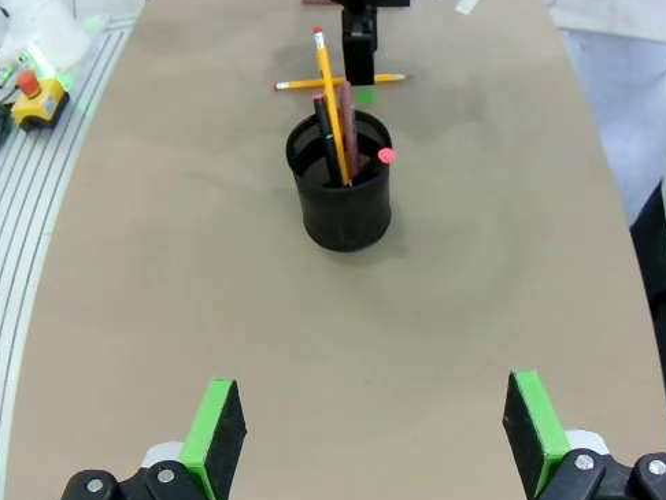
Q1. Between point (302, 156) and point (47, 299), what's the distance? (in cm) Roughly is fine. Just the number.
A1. 30

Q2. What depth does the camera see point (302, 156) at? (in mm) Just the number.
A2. 397

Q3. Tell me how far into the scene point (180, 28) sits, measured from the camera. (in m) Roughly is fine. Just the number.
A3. 0.64

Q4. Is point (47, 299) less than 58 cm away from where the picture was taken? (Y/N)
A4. Y

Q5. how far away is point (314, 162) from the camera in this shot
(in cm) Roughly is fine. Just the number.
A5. 40

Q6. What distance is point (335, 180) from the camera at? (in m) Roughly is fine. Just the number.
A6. 0.40

